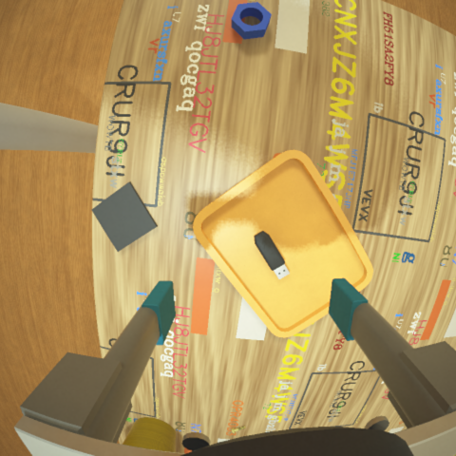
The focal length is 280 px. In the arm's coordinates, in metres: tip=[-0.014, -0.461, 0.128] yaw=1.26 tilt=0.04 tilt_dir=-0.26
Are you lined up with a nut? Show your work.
Nut: pixel (253, 12)
Where the gripper would land: (245, 245)
Error right in the picture ≈ 0.009 m
Error up in the picture ≈ 0.224 m
Picture right, in the arm's axes = (cos(yaw), sin(yaw)) = (cos(1.26), sin(1.26)) = (0.306, 0.952)
Picture up, in the arm's axes = (-sin(yaw), cos(yaw)) = (-0.952, 0.306)
Move = error right · picture right + error up · picture up = 0.009 · (0.306, 0.952) + 0.224 · (-0.952, 0.306) = (-0.210, 0.077) m
New position = tip + move = (-0.014, -0.461) + (-0.210, 0.077) = (-0.224, -0.384) m
Distance to move = √((-0.210)² + 0.077²) = 0.224 m
Lined up (within 0.02 m)? 0.224 ≥ 0.02, so no
